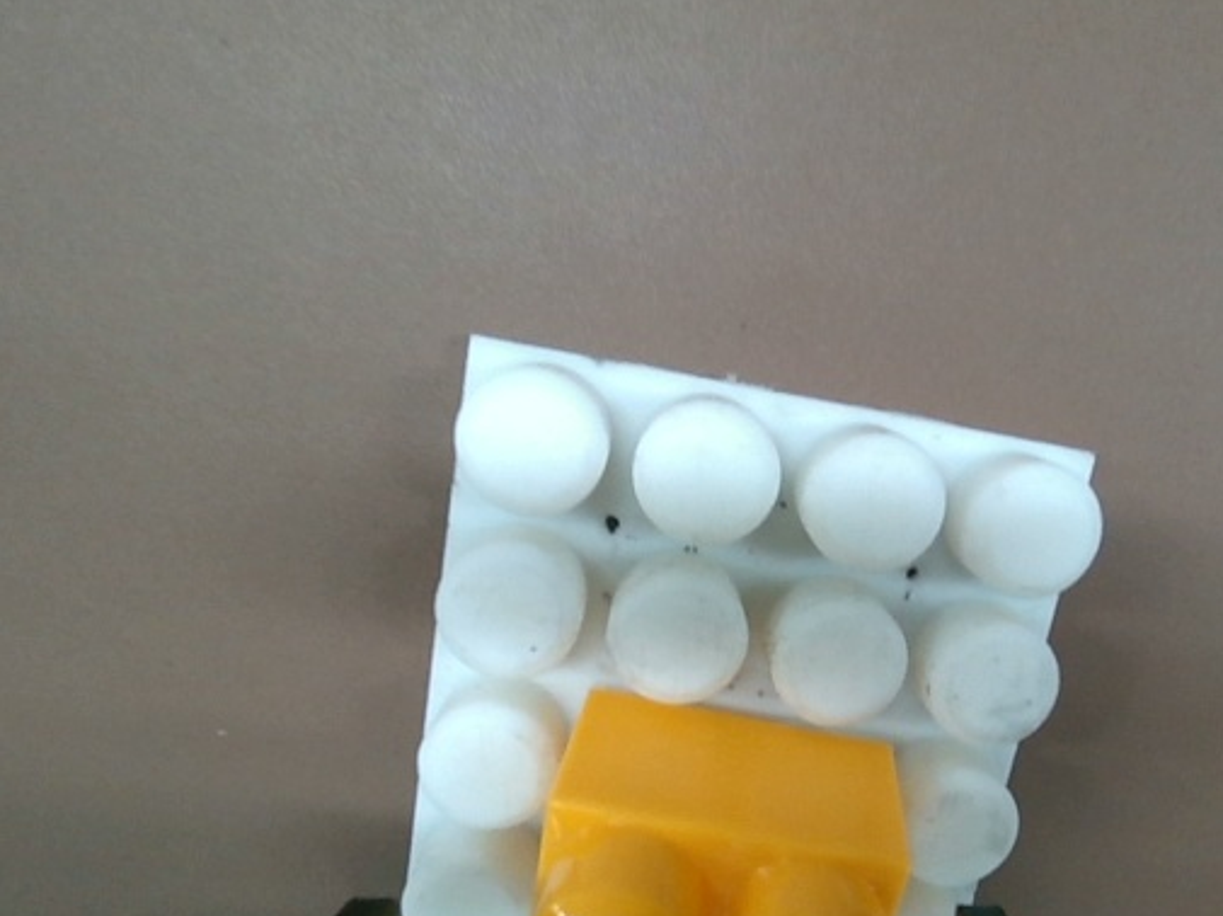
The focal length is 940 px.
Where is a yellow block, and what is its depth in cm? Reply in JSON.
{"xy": [722, 842], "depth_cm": 16.1}
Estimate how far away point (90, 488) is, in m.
0.185
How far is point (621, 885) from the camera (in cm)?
15.1
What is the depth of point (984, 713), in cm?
19.2
